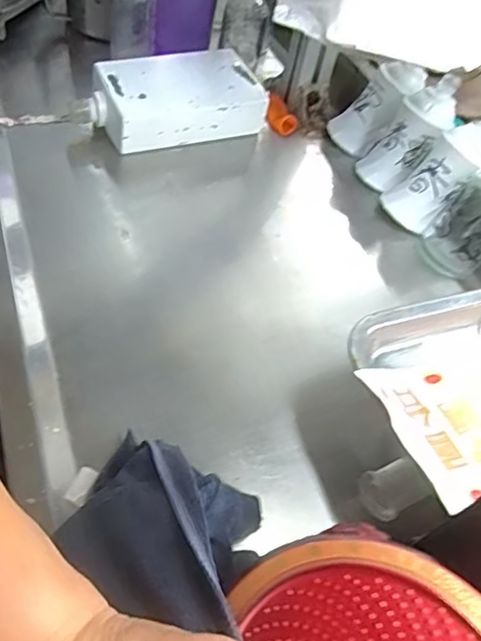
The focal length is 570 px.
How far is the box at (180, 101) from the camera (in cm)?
64.6
